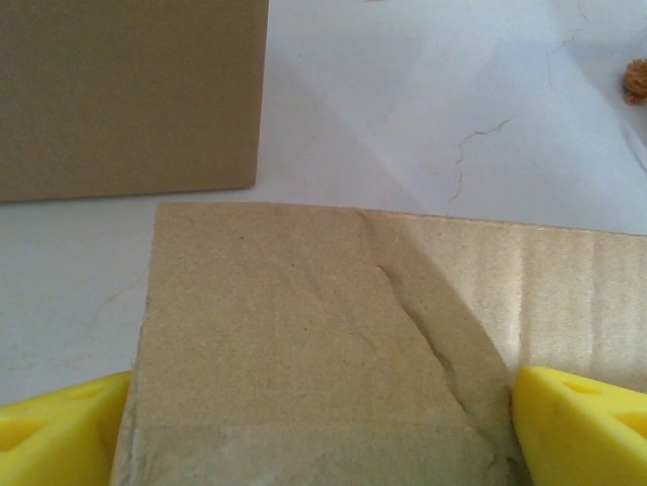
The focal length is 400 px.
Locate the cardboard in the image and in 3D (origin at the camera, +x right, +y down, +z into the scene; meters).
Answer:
(304,335), at (-0.004, 0.018, 0.078)

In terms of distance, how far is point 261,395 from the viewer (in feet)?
0.235

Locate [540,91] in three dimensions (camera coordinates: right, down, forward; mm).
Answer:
(206, -143, 375)

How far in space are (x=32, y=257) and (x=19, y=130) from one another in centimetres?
7.7

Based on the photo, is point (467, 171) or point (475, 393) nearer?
point (475, 393)

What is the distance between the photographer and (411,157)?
12.15 inches

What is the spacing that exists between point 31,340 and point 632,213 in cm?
43.9

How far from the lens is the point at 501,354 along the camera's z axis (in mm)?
87

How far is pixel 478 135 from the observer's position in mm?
334

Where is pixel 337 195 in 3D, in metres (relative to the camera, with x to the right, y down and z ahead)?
(0.009, -0.033, 0.280)

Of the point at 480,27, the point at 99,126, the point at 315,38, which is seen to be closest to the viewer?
the point at 99,126

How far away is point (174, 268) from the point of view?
0.256 feet

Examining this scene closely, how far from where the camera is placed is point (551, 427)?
0.078 meters

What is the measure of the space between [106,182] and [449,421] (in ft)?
0.729

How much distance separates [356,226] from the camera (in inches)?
3.56

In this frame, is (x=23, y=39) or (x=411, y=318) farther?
(x=23, y=39)

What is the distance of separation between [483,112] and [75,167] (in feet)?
1.029

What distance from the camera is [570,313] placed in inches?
3.63
